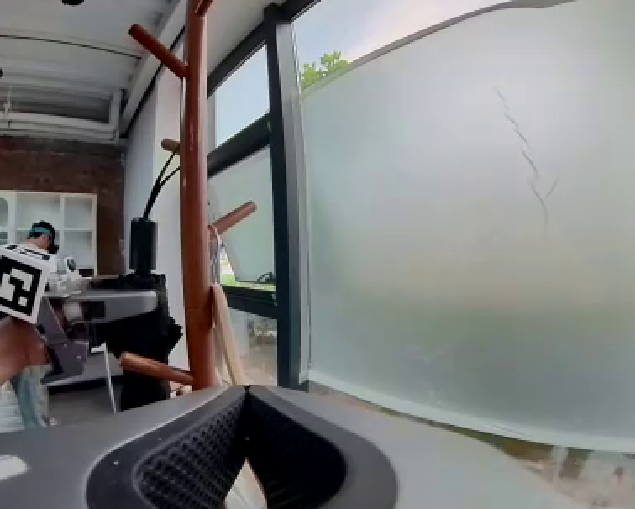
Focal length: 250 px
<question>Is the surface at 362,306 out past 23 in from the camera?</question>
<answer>yes</answer>
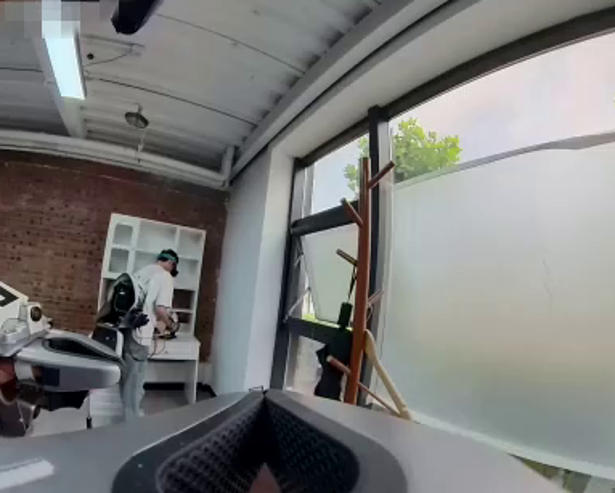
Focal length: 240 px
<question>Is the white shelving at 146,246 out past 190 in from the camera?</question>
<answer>no</answer>
